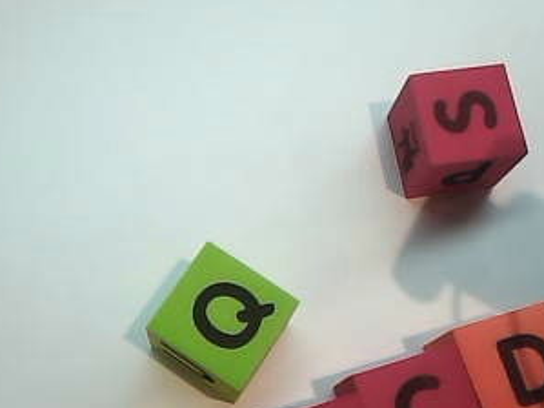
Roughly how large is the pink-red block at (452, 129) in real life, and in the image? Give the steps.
Real size ≈ 6.6 cm
Endpoints: (392, 139), (518, 120)
Size in the image = √((518 − 392)² + (139 − 120)²) = 127 px
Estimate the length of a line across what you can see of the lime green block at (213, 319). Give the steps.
Real size ≈ 5.0 cm
Endpoints: (172, 292), (264, 354)
Size in the image = √((264 − 172)² + (354 − 292)²) = 111 px
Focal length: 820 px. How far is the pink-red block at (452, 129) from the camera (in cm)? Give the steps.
Depth = focal length × real size / size in the image = 820 × 6.6 / 127 = 42.6 cm
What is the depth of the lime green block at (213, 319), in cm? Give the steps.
Depth = focal length × real size / size in the image = 820 × 5.0 / 111 = 36.9 cm
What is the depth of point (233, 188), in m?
0.444
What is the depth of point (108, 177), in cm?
44.1
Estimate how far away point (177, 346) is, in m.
0.366
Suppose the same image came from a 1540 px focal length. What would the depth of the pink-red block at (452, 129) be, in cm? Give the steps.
Depth = focal length × real size / size in the image = 1540 × 6.6 / 127 = 80.0 cm
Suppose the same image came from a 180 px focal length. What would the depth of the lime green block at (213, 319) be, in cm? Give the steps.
Depth = focal length × real size / size in the image = 180 × 5.0 / 111 = 8.1 cm
